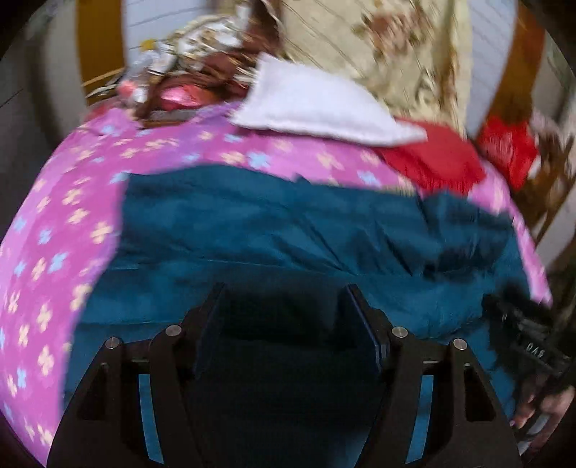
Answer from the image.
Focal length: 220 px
* **the point at (372, 173) observed depth (cm):** 39.7
* **the point at (333, 95) depth (cm):** 43.8
* **distance from camera to the point at (356, 106) (cm):** 43.3
* **the point at (334, 87) depth estimate (cm):** 45.4
* **distance from camera to the point at (186, 81) (cm):** 47.7
